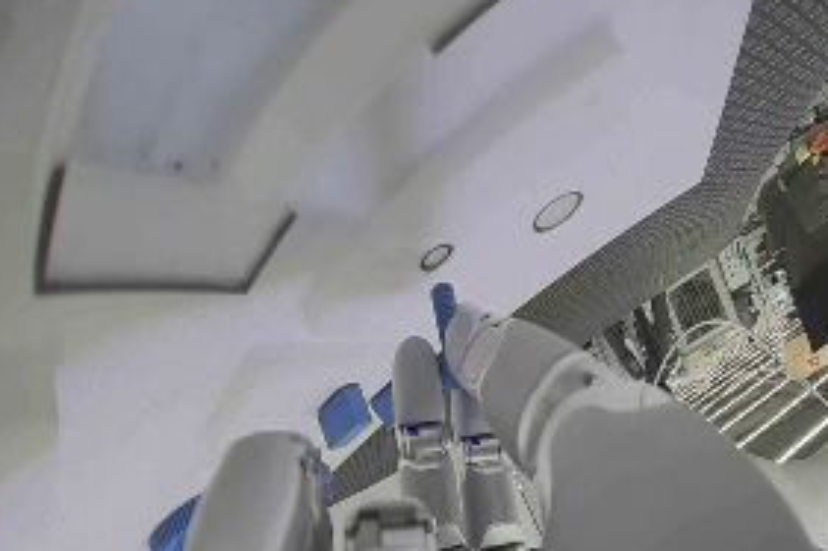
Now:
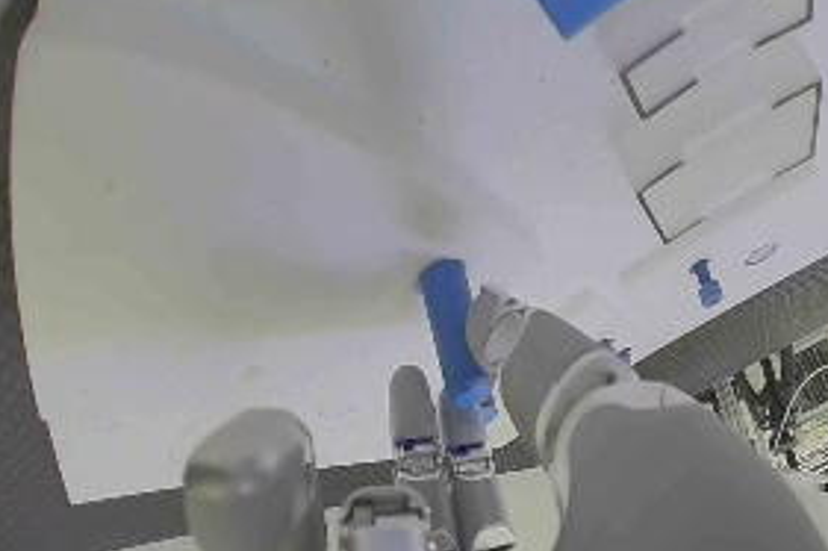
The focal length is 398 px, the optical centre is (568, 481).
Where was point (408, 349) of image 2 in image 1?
[48, 532]
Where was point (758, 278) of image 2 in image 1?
[577, 241]
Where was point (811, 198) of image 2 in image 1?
[635, 110]
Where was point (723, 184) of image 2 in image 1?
[303, 128]
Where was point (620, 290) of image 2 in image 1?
[315, 334]
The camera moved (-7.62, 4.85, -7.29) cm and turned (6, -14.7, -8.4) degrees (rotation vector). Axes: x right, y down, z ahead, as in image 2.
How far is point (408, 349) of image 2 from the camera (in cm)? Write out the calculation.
Match in image 1: (48, 532)
Lens distortion: too large to triangulate
Depth by eye ≈ 17.5 cm
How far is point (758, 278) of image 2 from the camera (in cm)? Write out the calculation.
Match in image 1: (577, 241)
Lens distortion: too large to triangulate
Depth by eye ≈ 26.8 cm
